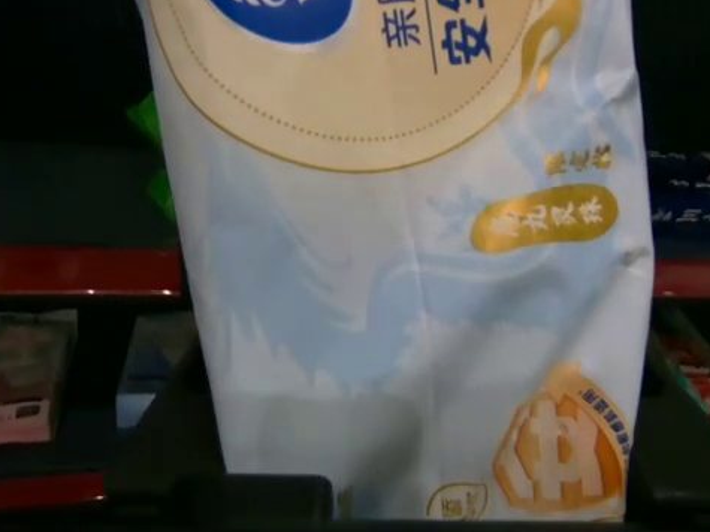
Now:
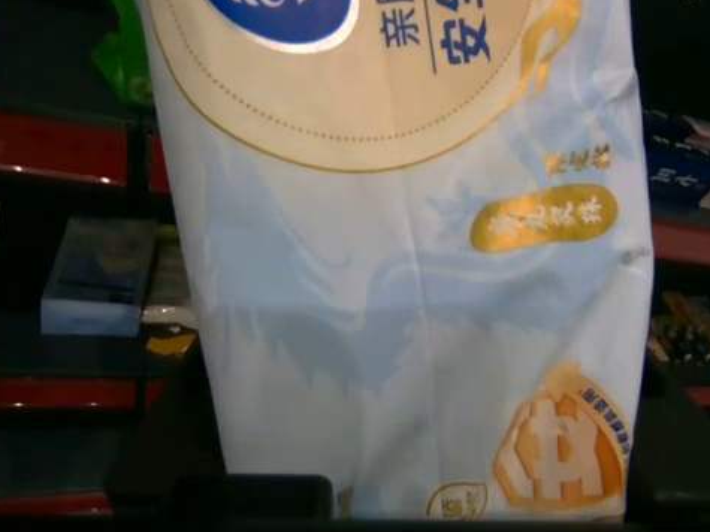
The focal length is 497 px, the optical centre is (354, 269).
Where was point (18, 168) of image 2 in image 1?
[91, 291]
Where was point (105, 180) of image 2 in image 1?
[166, 292]
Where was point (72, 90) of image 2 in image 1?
[132, 219]
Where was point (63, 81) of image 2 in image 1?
[124, 213]
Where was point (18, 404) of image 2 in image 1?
[99, 497]
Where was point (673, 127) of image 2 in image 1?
[692, 167]
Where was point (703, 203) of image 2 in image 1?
out of view
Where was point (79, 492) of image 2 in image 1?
out of view
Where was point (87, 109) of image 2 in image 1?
[144, 235]
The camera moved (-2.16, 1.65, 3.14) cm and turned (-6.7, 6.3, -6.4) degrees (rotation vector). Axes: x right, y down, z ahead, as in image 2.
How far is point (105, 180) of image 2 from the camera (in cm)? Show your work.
In image 1: (166, 292)
Lens distortion: small
With the camera's turn undone = (166, 292) rotated by (6.7, -6.3, 6.4) degrees = (102, 208)
Disparity in y = 208 - 180 = 28 px
Pixels from centre = 208 - 269 = -61 px
Depth = (focal length * move down - pixels from centre * move ahead) / disparity = (497 * 1.65 - (-61) * 3.14) / 28 = (820.05 - (-191.54)) / 28 = 1011.59 / 28 = 36.1 cm
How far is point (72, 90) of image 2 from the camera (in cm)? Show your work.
In image 1: (132, 219)
Lens distortion: small
With the camera's turn undone = (132, 219) rotated by (6.7, -6.3, 6.4) degrees = (68, 125)
Disparity in y = 125 - 90 = 35 px
Pixels from centre = 125 - 269 = -144 px
Depth = (focal length * move down - pixels from centre * move ahead) / disparity = (497 * 1.65 - (-144) * 3.14) / 35 = (820.05 - (-452.16)) / 35 = 1272.21 / 35 = 36.3 cm
